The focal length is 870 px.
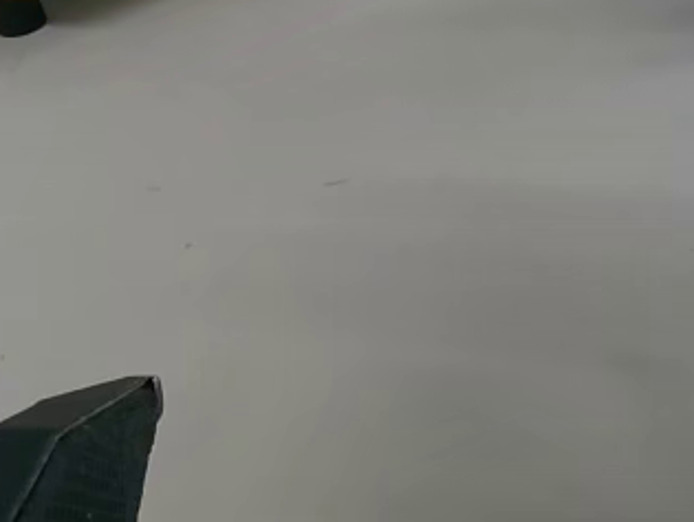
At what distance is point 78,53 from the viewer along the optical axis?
12.74 inches

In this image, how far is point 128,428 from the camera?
0.092m

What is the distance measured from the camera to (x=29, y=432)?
0.075 metres

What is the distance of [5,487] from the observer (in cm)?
6.8

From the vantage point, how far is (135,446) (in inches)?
3.70

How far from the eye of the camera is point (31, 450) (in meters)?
0.072

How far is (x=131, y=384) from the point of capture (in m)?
0.098

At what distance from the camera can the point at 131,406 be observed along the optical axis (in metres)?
0.093
